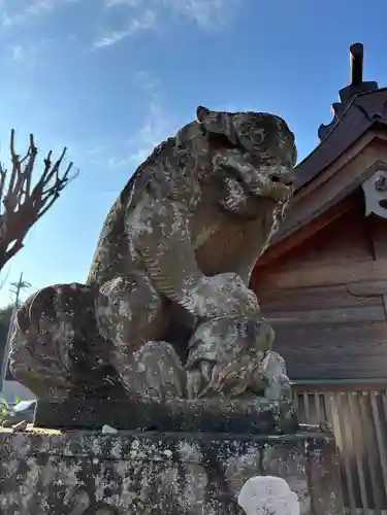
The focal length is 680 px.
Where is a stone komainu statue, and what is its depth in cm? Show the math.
Position in the image: (171, 276)
Edge pixels: (62, 398), (283, 122)
Span in the image = √((283 - 62)² + (398 - 122)²) = 354 px
Actual span ≈ 87.5 cm
Distance = focal length · actual span / span in the image = 680 · 87.5 / 354 = 168.1 cm
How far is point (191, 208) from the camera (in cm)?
173.0
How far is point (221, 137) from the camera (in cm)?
174.7
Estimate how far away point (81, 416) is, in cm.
161.4
